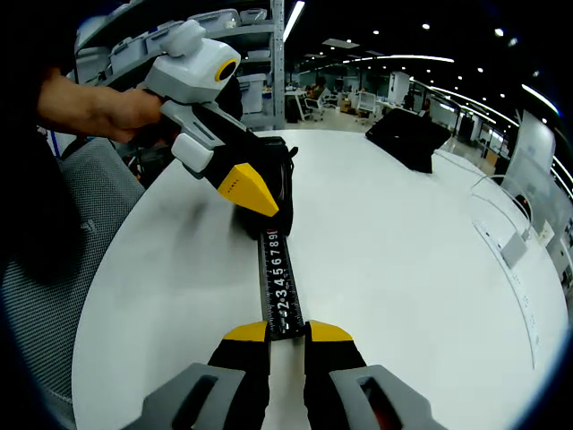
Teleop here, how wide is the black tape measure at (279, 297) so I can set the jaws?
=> 2.3 centimeters.
